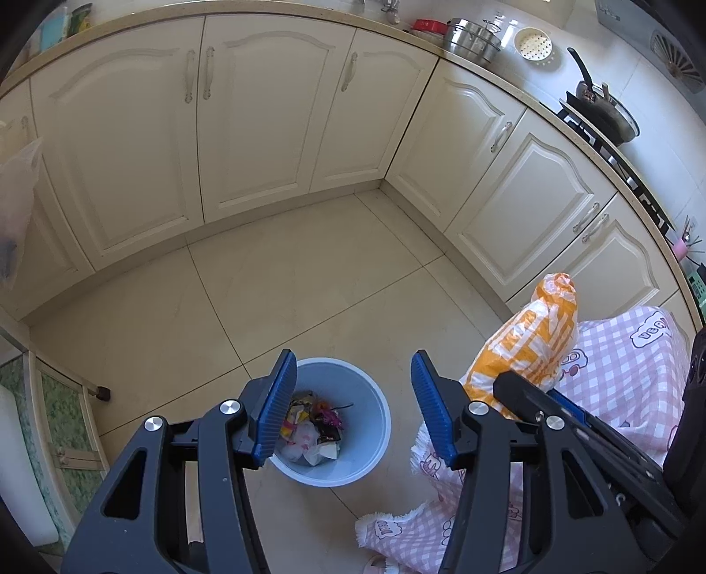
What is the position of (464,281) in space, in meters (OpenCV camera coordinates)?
(0.497, -0.026, 1.149)

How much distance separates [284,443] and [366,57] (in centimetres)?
111.5

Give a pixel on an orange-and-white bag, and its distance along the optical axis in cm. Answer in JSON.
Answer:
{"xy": [529, 340], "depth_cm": 12.9}

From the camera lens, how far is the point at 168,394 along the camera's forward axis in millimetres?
577

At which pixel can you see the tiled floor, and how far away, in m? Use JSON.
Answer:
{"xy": [309, 287], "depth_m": 0.905}

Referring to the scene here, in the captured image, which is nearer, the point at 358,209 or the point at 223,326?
the point at 223,326

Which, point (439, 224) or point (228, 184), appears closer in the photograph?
point (228, 184)

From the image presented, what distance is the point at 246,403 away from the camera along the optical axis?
0.273ft

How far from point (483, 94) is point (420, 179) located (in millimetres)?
491

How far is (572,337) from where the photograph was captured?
124 millimetres

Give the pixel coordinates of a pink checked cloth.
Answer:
(627, 353)

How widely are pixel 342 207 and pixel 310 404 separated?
84.9cm

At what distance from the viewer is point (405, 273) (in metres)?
1.065

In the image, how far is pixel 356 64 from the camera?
63.5cm

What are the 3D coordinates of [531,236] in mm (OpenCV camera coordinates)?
(656, -188, 834)

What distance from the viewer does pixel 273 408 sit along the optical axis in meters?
0.086

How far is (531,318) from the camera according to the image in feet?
0.444

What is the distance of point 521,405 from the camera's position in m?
0.107

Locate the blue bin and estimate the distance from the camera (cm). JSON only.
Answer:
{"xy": [374, 423], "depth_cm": 50.4}

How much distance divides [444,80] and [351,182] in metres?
0.618

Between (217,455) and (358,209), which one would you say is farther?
(358,209)
